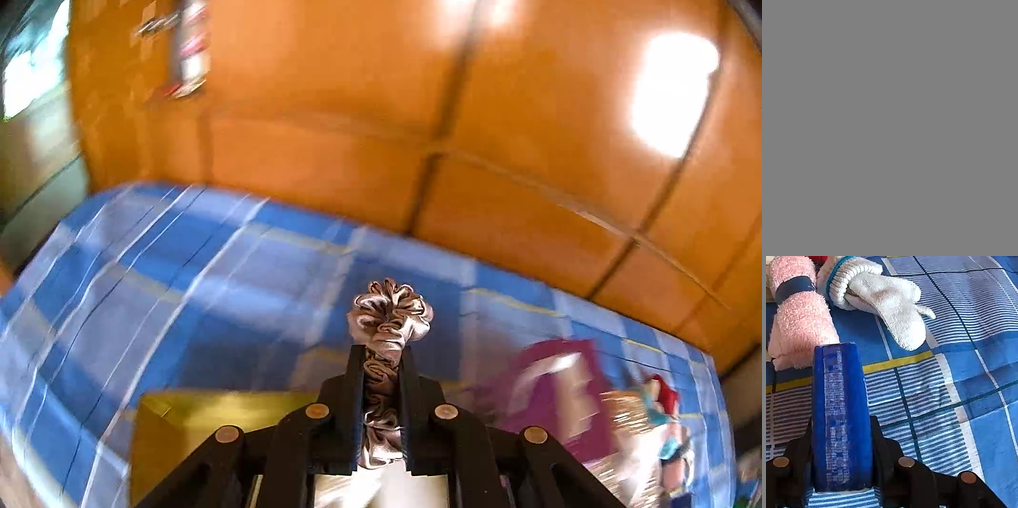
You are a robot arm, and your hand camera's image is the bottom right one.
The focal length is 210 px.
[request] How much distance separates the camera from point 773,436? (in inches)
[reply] 4.9 inches
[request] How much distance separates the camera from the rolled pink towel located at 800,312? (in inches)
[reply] 5.2 inches
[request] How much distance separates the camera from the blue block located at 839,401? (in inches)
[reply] 3.7 inches
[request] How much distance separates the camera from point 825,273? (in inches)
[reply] 6.4 inches
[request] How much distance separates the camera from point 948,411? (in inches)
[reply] 5.7 inches
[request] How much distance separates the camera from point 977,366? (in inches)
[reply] 6.6 inches
